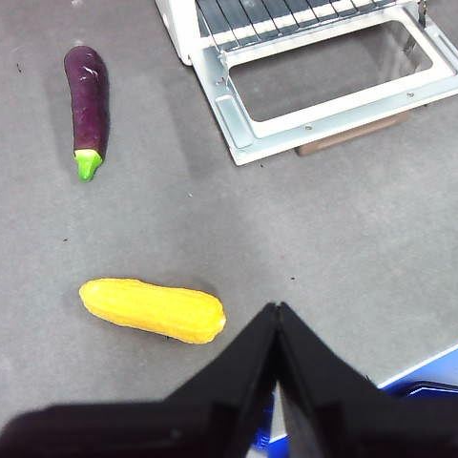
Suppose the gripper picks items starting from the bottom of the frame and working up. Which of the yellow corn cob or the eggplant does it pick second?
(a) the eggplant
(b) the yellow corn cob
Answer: a
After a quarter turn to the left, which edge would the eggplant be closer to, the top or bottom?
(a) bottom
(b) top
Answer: a
